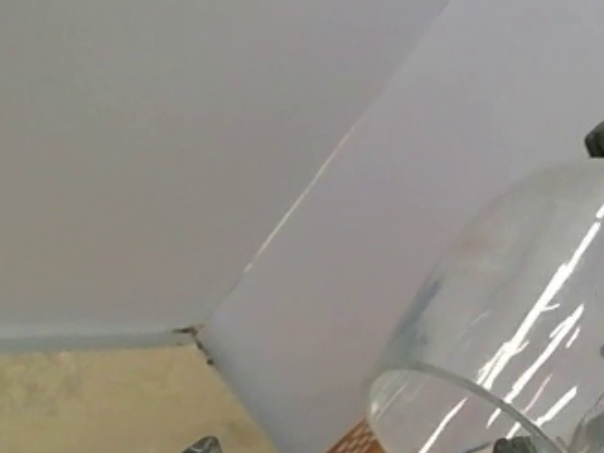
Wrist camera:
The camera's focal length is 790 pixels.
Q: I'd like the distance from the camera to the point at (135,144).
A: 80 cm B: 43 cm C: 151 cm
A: A
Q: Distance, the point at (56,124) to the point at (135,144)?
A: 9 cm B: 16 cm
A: A
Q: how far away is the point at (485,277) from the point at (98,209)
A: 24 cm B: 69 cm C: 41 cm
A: B
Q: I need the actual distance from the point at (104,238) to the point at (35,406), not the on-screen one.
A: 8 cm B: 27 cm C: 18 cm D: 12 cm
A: C
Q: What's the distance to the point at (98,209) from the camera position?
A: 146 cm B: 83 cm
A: B
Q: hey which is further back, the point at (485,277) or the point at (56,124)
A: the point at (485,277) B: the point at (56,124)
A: B
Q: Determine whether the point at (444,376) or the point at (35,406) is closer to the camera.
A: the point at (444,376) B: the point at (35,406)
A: A
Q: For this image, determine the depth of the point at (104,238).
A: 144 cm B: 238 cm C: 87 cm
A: C
